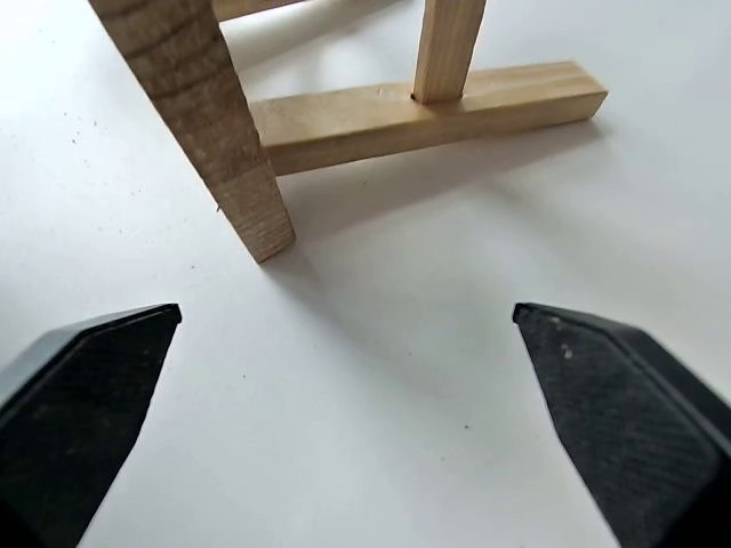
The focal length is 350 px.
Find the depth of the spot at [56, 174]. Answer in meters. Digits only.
0.176

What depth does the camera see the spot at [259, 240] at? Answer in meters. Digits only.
0.145

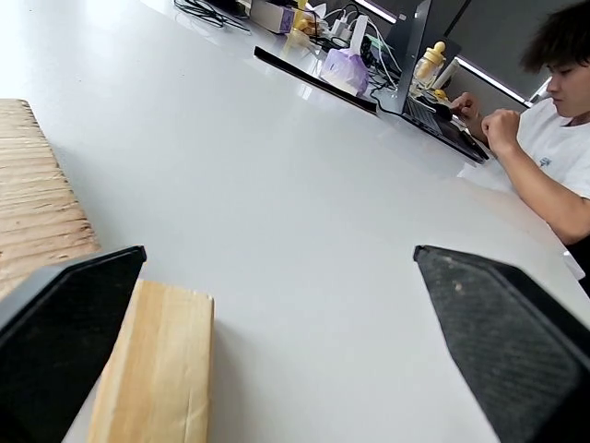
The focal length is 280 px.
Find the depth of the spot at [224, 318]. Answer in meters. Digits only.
0.137

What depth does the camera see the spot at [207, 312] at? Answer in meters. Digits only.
0.117

